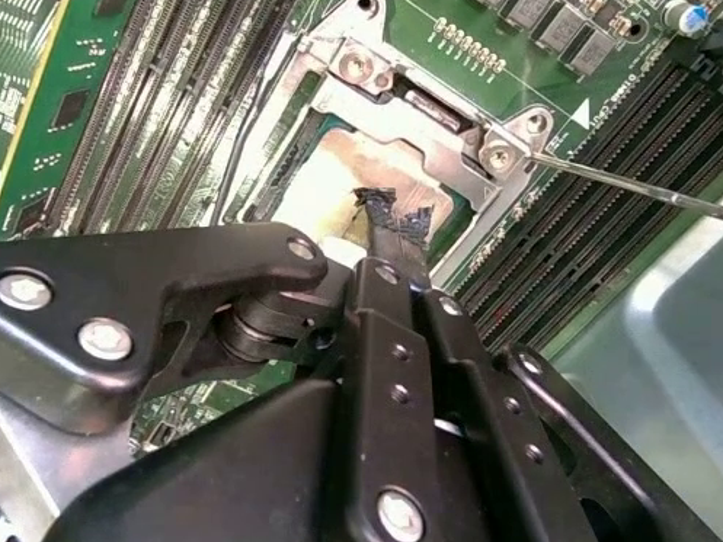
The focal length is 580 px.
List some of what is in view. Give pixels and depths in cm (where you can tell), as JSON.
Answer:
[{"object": "cpu", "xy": [323, 192], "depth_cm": 16.2}, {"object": "thin wire locking lever", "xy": [645, 192]}]

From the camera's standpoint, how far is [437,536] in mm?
62

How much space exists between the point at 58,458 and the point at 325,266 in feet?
0.205

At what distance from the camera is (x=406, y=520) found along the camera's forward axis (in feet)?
0.203

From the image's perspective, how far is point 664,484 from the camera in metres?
0.102

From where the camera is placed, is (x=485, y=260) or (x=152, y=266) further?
(x=485, y=260)

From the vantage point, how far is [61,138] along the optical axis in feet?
0.472

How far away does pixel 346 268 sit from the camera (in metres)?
0.130

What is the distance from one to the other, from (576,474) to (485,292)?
0.089m

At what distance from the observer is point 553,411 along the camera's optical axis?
0.110 m

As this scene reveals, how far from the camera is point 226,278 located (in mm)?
94

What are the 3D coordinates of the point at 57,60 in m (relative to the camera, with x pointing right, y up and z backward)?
(-0.065, 0.045, -0.121)

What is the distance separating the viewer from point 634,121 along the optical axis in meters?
0.158

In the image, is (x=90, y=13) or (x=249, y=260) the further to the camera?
(x=90, y=13)

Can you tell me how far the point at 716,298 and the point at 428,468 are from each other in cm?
13.5

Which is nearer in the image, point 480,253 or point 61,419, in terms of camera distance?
point 61,419

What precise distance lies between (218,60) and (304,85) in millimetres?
23

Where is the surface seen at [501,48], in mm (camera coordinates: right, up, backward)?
(36, 58, -151)
